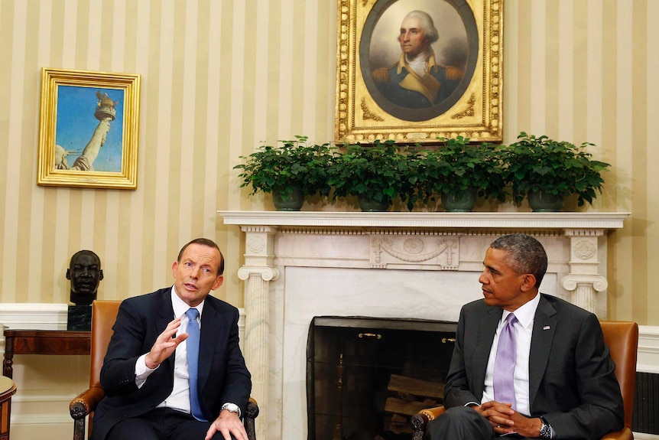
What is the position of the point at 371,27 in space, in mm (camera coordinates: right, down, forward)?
(316, -1459, 4539)

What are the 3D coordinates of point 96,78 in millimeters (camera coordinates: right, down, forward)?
(-1804, -1096, 4645)

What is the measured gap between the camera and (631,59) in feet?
13.6

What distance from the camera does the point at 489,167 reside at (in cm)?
393

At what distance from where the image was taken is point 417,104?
4.45m

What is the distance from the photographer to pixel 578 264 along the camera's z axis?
3930 millimetres

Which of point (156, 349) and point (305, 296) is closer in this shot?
point (156, 349)

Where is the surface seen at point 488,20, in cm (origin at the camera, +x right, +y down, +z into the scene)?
(115, -144, 434)

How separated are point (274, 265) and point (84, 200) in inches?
62.1

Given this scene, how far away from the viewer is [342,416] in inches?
170

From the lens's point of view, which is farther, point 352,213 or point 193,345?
point 352,213

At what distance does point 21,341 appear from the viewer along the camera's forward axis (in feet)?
13.5

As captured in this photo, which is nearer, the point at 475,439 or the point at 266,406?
the point at 475,439

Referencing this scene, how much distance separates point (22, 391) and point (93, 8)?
9.85 feet

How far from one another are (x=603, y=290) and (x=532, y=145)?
1.05 m

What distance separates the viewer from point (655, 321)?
158 inches

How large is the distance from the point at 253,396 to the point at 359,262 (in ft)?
4.02

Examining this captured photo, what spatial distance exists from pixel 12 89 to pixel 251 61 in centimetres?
186

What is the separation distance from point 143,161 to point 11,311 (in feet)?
4.87

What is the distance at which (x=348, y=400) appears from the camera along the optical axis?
432cm

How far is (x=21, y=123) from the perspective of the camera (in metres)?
4.63
